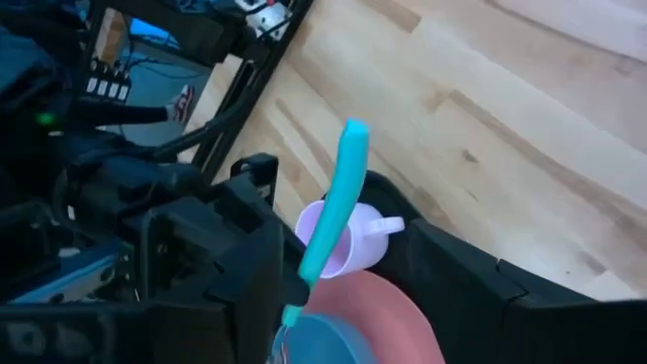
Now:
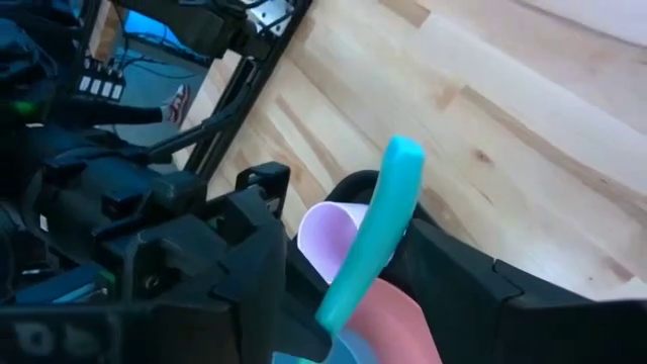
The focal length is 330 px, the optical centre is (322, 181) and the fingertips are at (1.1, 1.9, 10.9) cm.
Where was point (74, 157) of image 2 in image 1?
[92, 157]
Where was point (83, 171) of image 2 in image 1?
[100, 168]
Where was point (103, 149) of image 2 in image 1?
[114, 149]
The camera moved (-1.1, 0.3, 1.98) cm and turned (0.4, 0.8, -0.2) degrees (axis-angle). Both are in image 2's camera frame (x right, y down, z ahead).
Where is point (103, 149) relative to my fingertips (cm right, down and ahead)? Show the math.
Same point in image 1: (114, 149)
Lens distortion: small
With the camera's turn undone = (114, 149) rotated by (-0.4, -0.8, 0.2) degrees = (108, 150)
Shift in x = 108 − 103 = 5 px, too small to triangulate
Depth ≈ 17.6 cm
Right of the camera = (x − centre x) × depth ÷ focal length = (103 − 322) × 17.6 ÷ 330 = -11.7 cm
Down from the camera = (y − centre y) × depth ÷ focal length = (149 − 181) × 17.6 ÷ 330 = -1.7 cm
From the fingertips = (right, down, depth) − fingertips = (-11.7, -1.7, 17.6) − (1.1, 1.9, 10.9) = (-12.8, -3.6, 6.7) cm
Between the fingers? no
